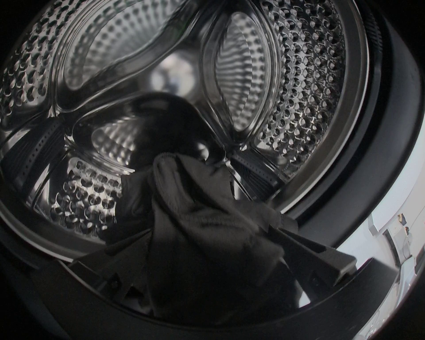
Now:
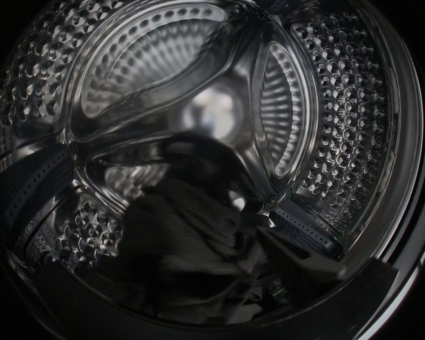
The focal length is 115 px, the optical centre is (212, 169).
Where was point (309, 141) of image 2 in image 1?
[268, 100]
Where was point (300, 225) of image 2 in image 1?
[253, 168]
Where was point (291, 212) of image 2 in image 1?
[247, 158]
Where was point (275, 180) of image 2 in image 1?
[234, 132]
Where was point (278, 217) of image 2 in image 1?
[236, 162]
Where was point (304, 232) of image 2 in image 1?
[257, 174]
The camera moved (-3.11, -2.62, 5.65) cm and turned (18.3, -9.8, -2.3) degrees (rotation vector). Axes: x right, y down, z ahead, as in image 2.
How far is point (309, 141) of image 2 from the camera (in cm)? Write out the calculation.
In image 1: (268, 100)
Lens distortion: too large to triangulate
Depth by eye: about 22.5 cm
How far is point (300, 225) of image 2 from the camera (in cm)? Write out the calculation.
In image 1: (253, 168)
Lens distortion: too large to triangulate
Depth by eye: about 16.8 cm
